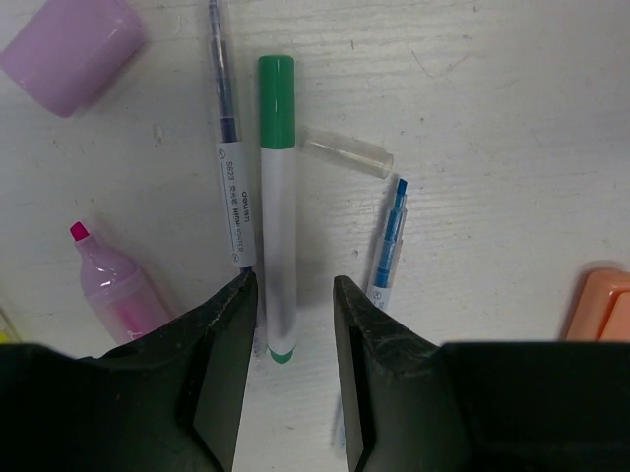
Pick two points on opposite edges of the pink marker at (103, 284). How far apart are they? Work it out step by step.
Actual span ≈ 2.3 cm
Opposite edges: (85, 296), (136, 263)
Apparent span = √((136 - 85)² + (296 - 263)²) = 61 px
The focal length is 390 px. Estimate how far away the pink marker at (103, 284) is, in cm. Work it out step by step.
Depth = focal length · actual span / apparent span = 390 · 2.3 / 61 = 14.7 cm
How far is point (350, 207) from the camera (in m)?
0.156
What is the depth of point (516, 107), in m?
0.148
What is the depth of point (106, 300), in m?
0.148
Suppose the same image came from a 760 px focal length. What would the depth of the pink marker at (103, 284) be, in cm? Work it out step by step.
Depth = focal length · actual span / apparent span = 760 · 2.3 / 61 = 28.7 cm
